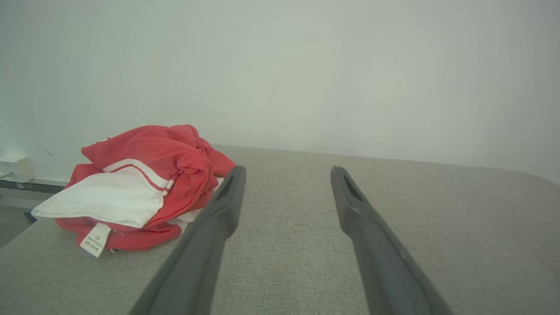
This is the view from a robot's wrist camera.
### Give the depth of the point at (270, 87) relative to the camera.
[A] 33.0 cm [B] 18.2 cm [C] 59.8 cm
C

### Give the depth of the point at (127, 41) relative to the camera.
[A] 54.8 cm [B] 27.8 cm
A

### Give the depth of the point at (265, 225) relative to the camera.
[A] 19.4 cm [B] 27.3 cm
B

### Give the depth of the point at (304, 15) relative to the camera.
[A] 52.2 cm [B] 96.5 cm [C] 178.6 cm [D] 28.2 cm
A

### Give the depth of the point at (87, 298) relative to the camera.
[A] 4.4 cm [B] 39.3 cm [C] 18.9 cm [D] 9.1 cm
C

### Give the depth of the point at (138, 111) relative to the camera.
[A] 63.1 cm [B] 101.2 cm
A

